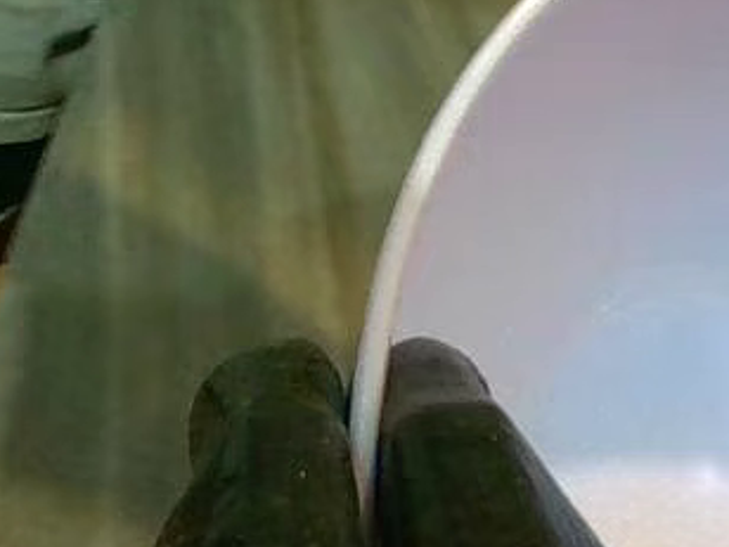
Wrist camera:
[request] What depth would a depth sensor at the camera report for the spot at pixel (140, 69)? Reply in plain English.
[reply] Relative to the camera, the spot at pixel (140, 69) sits at a depth of 262 millimetres.
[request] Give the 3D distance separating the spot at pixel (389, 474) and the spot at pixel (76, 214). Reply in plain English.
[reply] In the real scene, the spot at pixel (389, 474) and the spot at pixel (76, 214) are separated by 159 millimetres, point to point.
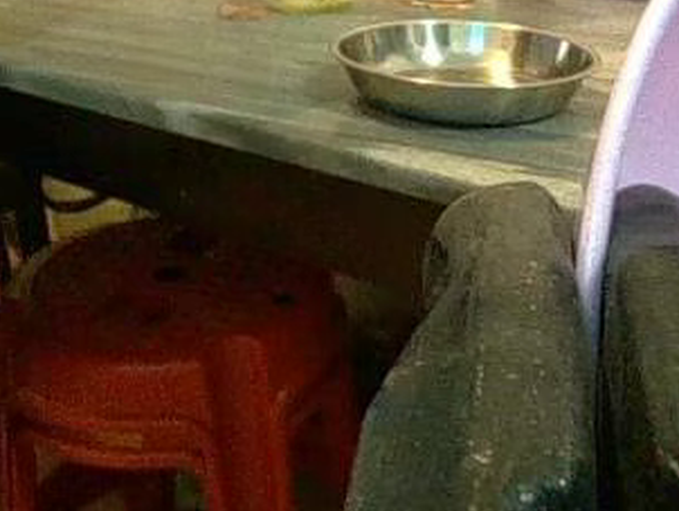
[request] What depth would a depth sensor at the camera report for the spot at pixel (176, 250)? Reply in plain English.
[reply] Relative to the camera, the spot at pixel (176, 250) sits at a depth of 954 millimetres.
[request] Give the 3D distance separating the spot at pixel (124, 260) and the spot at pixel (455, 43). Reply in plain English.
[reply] In the real scene, the spot at pixel (124, 260) and the spot at pixel (455, 43) are separated by 464 millimetres, point to point.
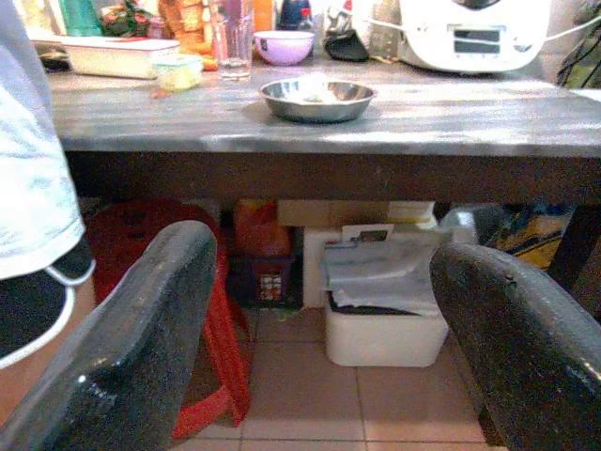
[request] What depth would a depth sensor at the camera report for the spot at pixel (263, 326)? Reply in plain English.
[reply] Relative to the camera, the spot at pixel (263, 326) sits at a depth of 1170 millimetres.
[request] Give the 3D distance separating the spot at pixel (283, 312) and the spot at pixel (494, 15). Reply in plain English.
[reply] In the real scene, the spot at pixel (283, 312) and the spot at pixel (494, 15) are separated by 956 millimetres, point to point.
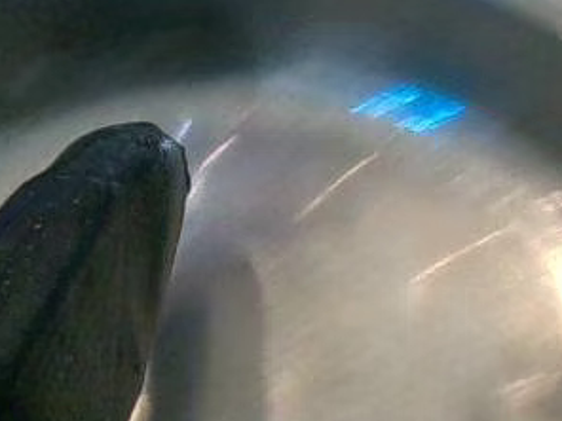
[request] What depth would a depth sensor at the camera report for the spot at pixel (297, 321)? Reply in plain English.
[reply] Relative to the camera, the spot at pixel (297, 321) sits at a depth of 115 millimetres.
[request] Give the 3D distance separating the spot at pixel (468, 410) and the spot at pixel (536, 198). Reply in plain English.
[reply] In the real scene, the spot at pixel (468, 410) and the spot at pixel (536, 198) are separated by 37 millimetres, point to point.
